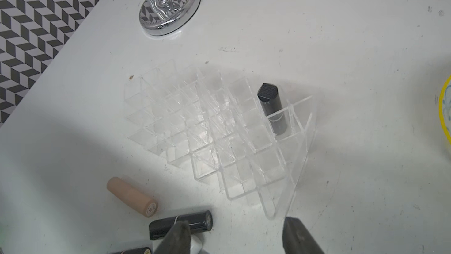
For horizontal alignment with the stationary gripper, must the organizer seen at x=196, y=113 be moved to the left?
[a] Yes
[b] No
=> b
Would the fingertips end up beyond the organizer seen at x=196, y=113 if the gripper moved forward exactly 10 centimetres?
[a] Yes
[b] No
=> b
